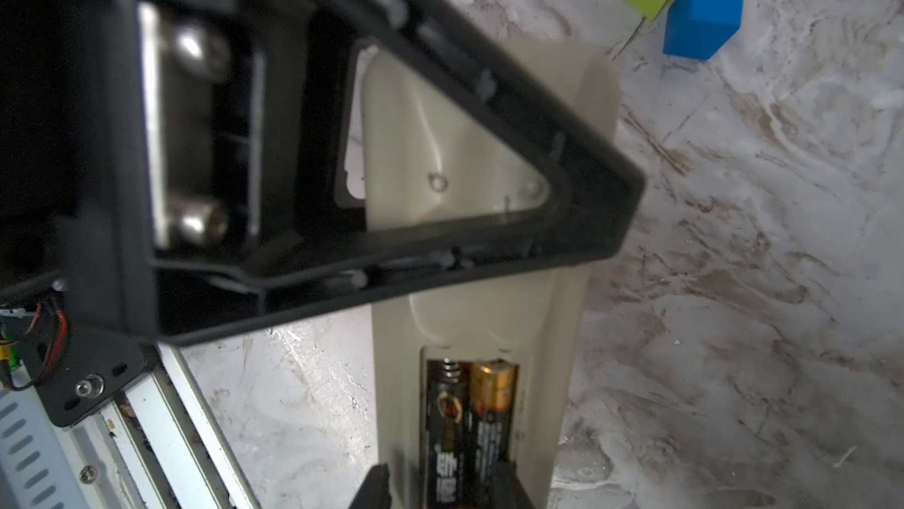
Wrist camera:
the blue cube offset left or right: 160 mm to the right.
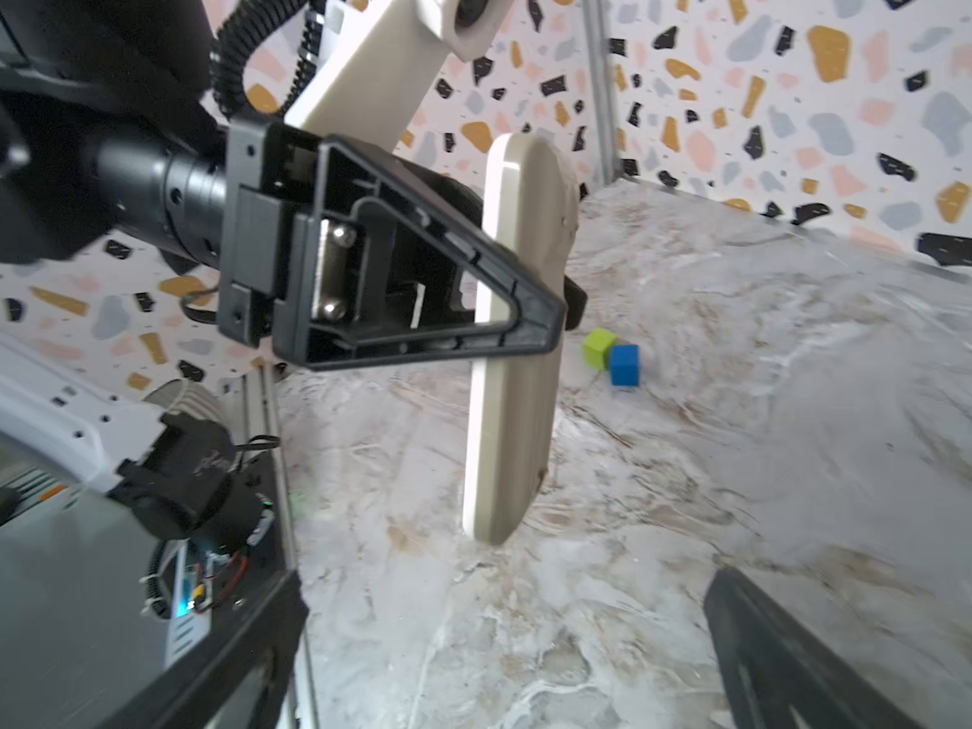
the green cube offset left or right: 107 mm to the right.
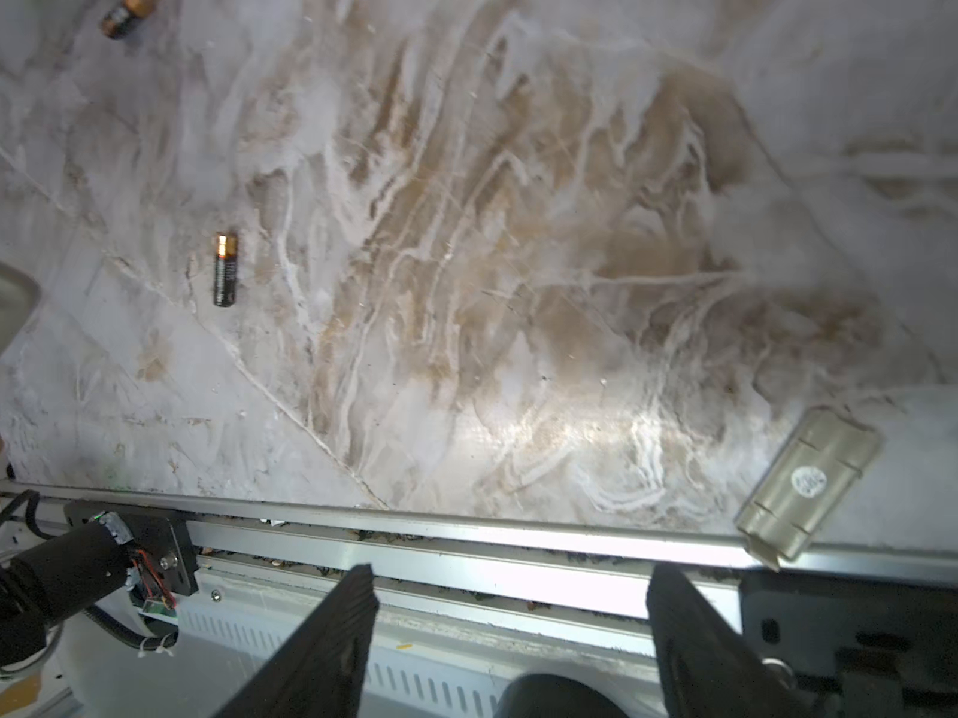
the slim brown battery at <224, 240> offset left or right: 169 mm to the left.
